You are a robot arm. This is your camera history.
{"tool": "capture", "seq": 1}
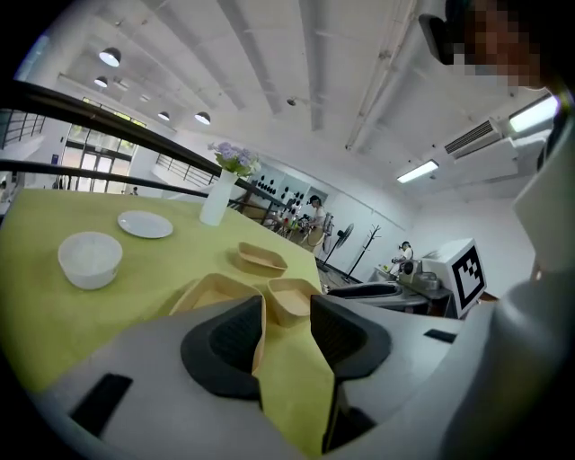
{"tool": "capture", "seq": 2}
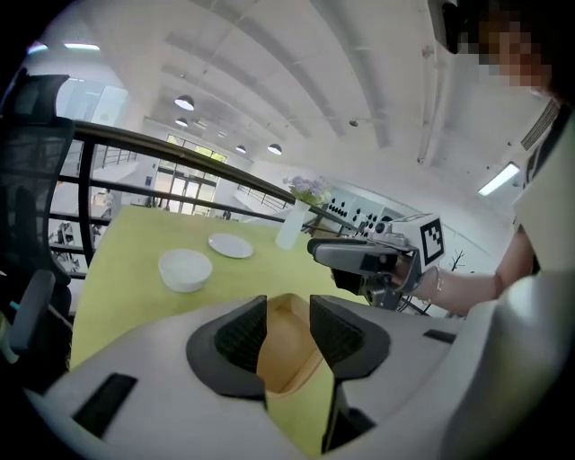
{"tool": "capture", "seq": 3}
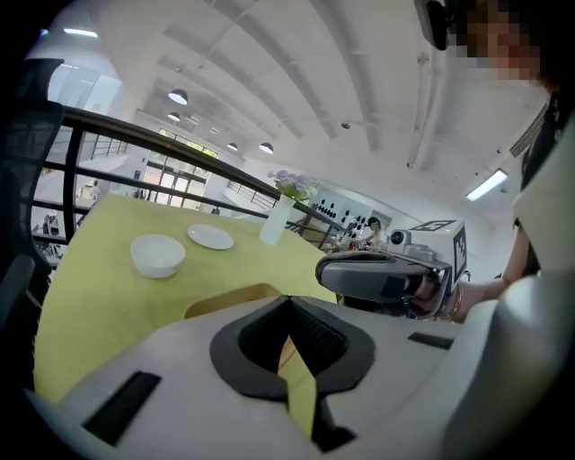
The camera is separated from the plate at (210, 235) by 0.41 m.
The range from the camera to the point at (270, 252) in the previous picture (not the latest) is 0.54 m.
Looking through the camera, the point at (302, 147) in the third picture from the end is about 3.83 m away.
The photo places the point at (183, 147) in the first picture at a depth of 0.54 m.
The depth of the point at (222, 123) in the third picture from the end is 4.05 m.
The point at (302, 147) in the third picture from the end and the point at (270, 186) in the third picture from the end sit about 2.18 m from each other.
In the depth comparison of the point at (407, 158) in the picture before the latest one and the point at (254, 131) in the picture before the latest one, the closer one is the point at (407, 158) in the picture before the latest one.
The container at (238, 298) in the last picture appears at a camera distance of 0.21 m.
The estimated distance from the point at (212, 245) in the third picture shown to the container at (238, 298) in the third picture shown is 0.22 m.
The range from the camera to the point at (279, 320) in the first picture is 0.24 m.
